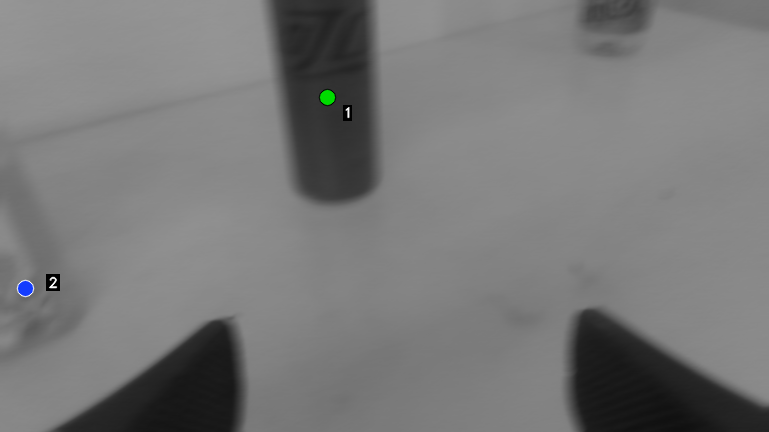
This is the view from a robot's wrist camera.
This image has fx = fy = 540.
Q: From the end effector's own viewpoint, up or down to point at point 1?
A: up
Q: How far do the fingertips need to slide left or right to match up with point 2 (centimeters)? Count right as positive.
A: -16.7
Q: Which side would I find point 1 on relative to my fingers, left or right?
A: left
